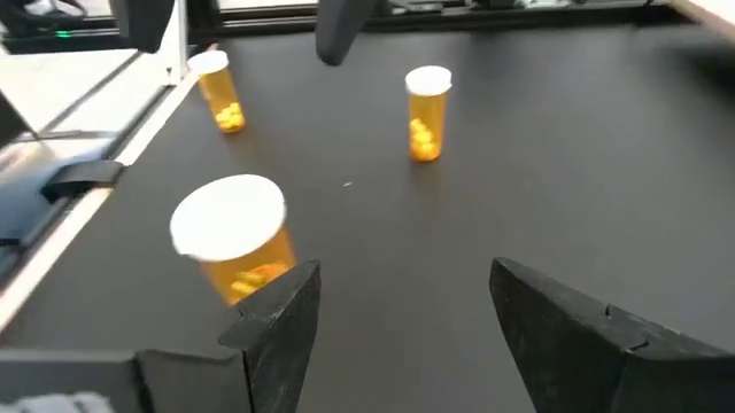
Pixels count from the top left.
**Could you tell me whether the white cap at (227, 217) would fit into a gap 1in wide? Return a boolean.**
False

